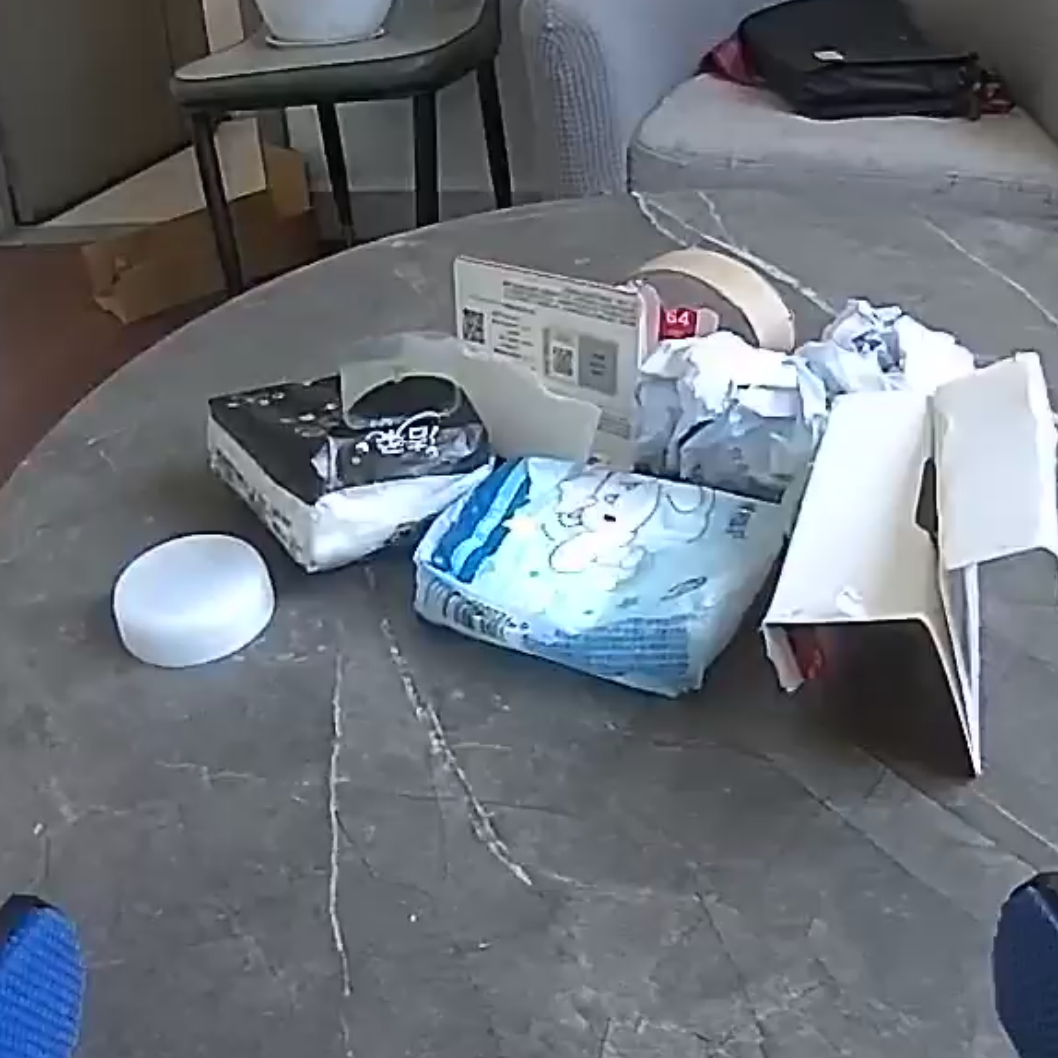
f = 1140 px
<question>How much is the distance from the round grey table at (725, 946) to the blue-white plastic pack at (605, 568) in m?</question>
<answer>about 0.098 m</answer>
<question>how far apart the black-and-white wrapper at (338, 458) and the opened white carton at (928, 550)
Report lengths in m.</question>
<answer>about 0.135 m</answer>
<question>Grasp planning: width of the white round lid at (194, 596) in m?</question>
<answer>about 0.040 m</answer>
